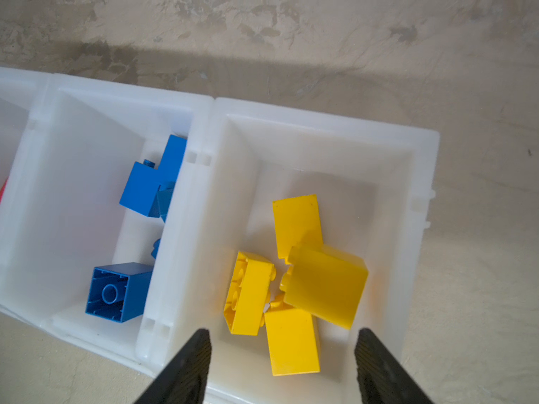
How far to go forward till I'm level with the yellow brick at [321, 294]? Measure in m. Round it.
0.04
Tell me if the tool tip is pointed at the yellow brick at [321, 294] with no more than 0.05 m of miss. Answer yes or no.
yes
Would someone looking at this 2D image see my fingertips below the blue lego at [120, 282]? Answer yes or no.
yes
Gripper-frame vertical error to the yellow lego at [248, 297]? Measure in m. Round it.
0.04 down
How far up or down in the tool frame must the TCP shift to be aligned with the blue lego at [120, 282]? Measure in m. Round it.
0.04 down
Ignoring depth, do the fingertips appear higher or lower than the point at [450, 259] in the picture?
lower
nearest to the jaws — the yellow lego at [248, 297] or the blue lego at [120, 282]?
yellow lego
